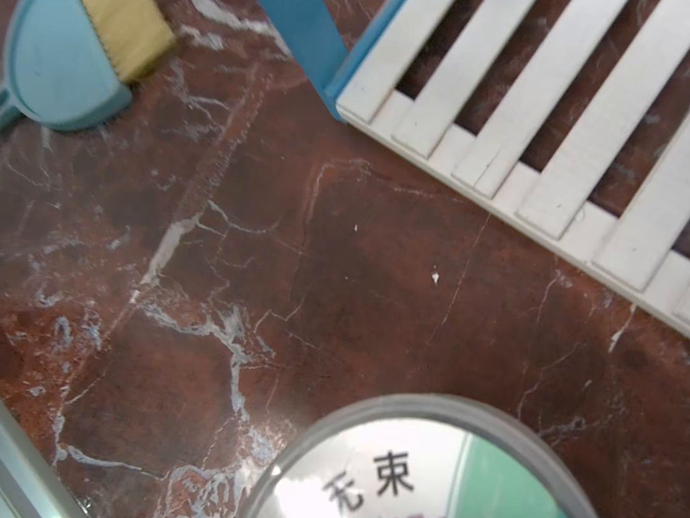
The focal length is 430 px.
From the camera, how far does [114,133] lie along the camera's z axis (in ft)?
0.93

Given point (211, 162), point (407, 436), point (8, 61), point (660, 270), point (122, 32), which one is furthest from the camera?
point (8, 61)

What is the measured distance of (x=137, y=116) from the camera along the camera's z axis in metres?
0.28

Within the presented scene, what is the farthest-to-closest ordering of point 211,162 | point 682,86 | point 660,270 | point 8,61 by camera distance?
point 8,61 → point 211,162 → point 682,86 → point 660,270

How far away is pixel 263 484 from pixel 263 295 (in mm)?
123

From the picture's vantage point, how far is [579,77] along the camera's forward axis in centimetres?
17.1

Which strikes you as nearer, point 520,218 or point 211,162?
point 520,218

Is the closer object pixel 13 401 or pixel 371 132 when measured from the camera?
pixel 371 132

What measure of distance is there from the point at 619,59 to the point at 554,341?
111 millimetres

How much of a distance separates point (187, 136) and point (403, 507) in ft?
0.75

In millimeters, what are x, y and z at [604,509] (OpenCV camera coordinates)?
(92, 83, 132)

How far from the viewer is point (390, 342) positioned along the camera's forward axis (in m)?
0.18

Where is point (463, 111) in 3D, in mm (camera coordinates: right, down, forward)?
(52, -59, 187)

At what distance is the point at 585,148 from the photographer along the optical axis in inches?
6.07

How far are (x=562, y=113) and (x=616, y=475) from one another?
5.25 inches

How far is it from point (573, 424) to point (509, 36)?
149 mm

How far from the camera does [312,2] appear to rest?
0.18 m

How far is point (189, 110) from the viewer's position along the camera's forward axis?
10.44 inches

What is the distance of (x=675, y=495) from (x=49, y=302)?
1.009 ft

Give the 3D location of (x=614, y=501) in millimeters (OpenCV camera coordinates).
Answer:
(96, 80, 132)

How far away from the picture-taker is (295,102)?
238 millimetres

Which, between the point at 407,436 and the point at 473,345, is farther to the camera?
the point at 473,345

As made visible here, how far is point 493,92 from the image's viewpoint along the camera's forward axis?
0.19 m
